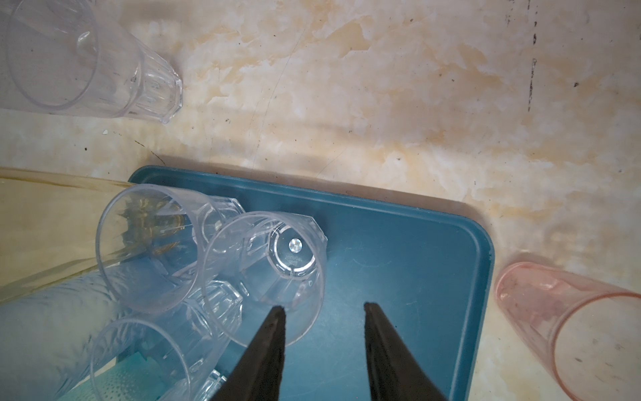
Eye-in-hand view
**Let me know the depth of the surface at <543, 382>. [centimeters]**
21 centimeters

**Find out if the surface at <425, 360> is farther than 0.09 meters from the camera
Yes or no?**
yes

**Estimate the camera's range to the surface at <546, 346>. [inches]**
6 inches

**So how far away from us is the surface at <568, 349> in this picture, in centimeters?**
21 centimeters

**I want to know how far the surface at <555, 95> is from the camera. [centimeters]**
20 centimeters

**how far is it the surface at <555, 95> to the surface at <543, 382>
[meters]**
0.25 meters

